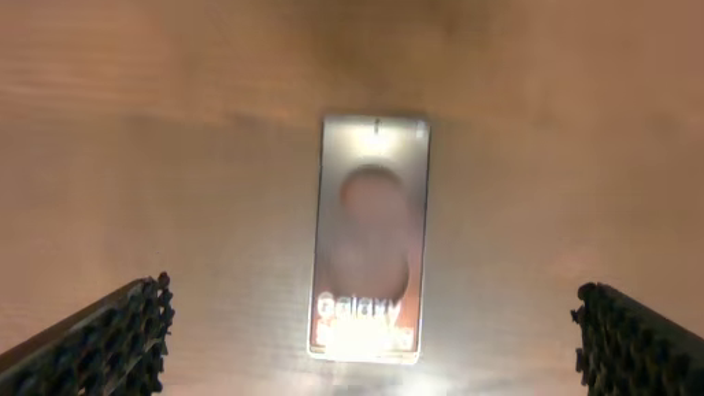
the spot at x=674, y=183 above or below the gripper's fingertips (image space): above
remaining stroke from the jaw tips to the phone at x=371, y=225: 0.187 m
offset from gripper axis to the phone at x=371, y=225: 0.008 m left, then 0.113 m down
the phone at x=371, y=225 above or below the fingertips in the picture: above
